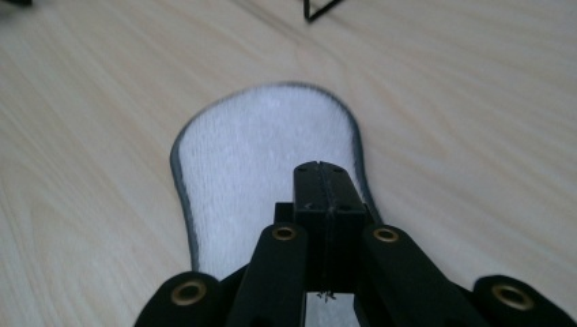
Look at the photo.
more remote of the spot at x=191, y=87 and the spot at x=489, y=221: the spot at x=191, y=87
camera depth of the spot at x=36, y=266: 145 millimeters
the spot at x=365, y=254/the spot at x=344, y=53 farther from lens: the spot at x=344, y=53
